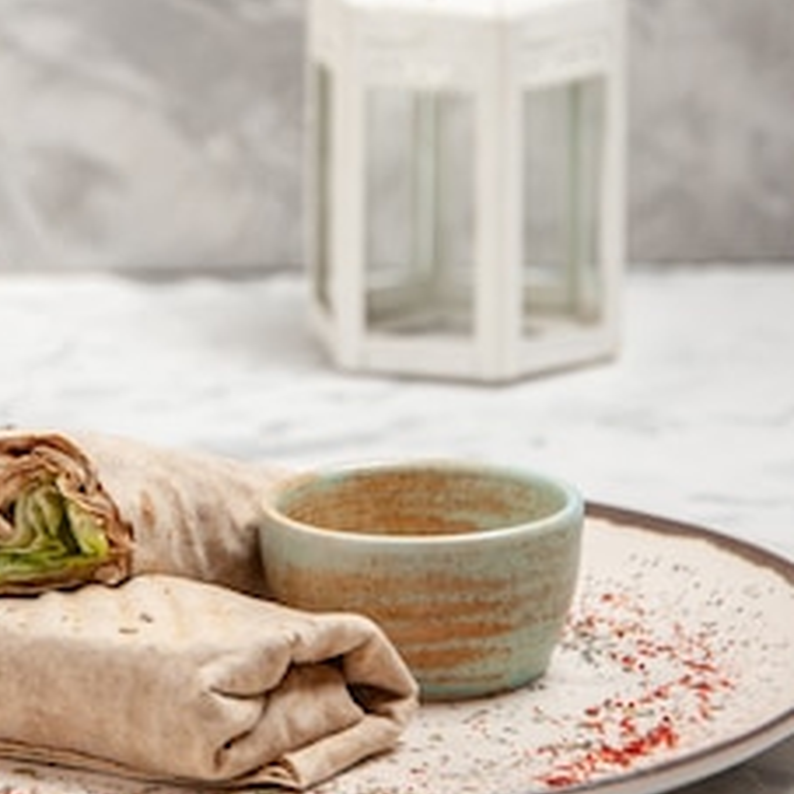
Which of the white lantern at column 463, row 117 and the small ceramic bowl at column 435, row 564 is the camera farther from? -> the white lantern
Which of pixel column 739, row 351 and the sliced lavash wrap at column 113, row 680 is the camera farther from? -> pixel column 739, row 351
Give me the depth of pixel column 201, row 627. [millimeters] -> around 1187 millimeters
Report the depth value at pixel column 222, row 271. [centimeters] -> around 166.4 centimeters
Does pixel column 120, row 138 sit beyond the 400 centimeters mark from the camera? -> nope
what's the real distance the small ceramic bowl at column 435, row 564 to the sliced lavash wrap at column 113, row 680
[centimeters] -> around 8.1 centimeters
